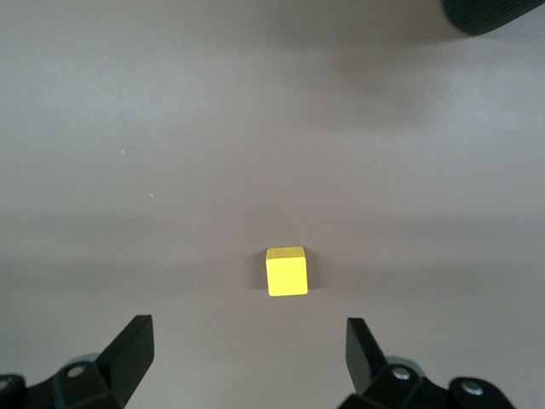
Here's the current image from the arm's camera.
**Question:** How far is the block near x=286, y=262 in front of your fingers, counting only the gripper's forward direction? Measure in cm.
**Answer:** 24.4 cm

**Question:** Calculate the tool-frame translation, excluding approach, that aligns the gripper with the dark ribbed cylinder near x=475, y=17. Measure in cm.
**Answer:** right 23.3 cm; up 24.2 cm

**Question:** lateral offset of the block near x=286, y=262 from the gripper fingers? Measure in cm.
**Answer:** right 2.8 cm

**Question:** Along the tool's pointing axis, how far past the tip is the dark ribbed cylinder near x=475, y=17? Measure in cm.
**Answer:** 22.1 cm

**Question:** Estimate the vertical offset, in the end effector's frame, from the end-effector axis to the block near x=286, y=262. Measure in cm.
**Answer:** down 3.9 cm

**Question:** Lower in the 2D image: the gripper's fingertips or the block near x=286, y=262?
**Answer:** the gripper's fingertips

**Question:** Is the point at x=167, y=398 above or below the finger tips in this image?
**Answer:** below

